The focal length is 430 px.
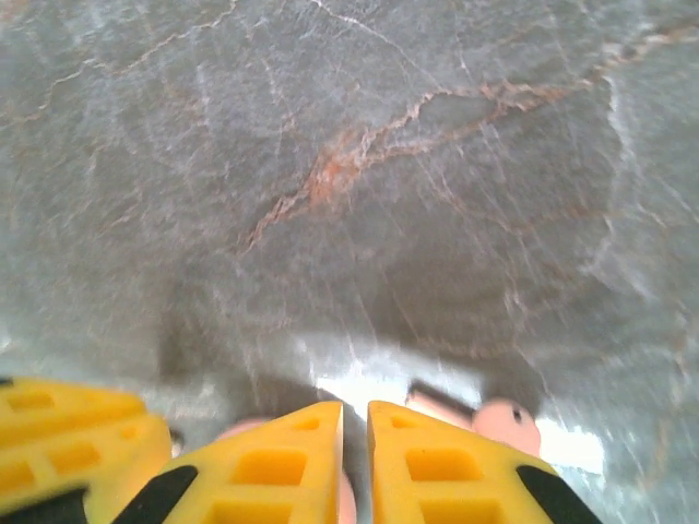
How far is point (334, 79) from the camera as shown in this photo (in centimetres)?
10.0

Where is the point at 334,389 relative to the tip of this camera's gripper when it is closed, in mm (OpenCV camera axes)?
(-6, 1, 26)

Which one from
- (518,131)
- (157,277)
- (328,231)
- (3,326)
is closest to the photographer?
(518,131)

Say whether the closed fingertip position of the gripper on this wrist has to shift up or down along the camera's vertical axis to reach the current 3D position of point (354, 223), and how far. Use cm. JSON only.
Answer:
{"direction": "up", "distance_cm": 4.4}

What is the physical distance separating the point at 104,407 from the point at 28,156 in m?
0.088

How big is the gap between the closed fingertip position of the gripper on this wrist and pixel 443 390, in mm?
27

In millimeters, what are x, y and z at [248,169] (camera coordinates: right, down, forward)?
(-28, -24, 114)

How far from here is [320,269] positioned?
113 mm

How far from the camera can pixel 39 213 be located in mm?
145

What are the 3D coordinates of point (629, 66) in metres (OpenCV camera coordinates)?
(0.053, -0.037, 0.080)

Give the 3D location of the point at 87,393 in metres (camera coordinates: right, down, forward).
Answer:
(-0.077, 0.039, 0.123)

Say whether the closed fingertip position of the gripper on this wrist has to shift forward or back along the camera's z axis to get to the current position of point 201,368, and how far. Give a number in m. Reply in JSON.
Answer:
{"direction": "forward", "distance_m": 0.041}

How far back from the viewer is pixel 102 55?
0.122 m

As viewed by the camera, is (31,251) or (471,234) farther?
(31,251)

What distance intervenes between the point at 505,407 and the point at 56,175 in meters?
0.152

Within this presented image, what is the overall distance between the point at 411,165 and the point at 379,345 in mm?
47

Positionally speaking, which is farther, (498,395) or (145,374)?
(145,374)

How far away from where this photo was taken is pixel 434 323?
105 millimetres

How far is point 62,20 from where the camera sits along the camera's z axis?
12.4 centimetres

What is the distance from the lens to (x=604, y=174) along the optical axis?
86mm

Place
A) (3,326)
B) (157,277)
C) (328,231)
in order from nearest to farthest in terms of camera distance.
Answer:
(328,231), (157,277), (3,326)

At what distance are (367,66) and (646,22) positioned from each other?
5.4 cm

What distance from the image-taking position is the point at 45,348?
6.31 inches

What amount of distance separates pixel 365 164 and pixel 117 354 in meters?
0.111

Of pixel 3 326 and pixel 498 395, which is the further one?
pixel 3 326

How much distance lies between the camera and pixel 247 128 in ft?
0.364

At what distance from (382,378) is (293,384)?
28mm
